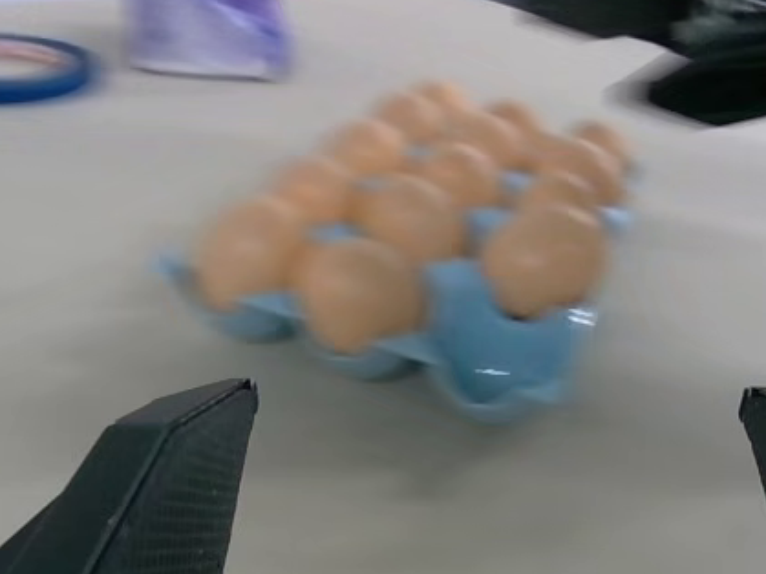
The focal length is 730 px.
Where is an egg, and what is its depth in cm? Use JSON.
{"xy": [361, 291], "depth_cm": 24.3}
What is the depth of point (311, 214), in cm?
27.8
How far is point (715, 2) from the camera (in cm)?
25.9
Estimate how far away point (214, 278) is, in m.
0.264
